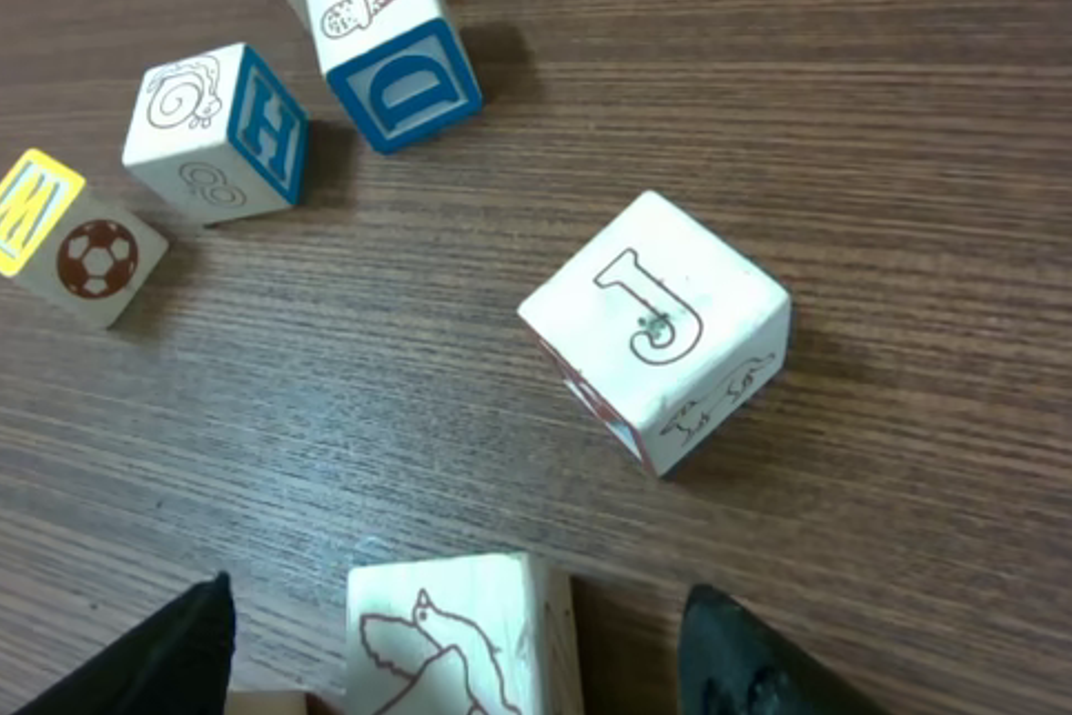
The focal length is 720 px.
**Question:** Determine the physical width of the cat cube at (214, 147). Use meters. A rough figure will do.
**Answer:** 0.05m.

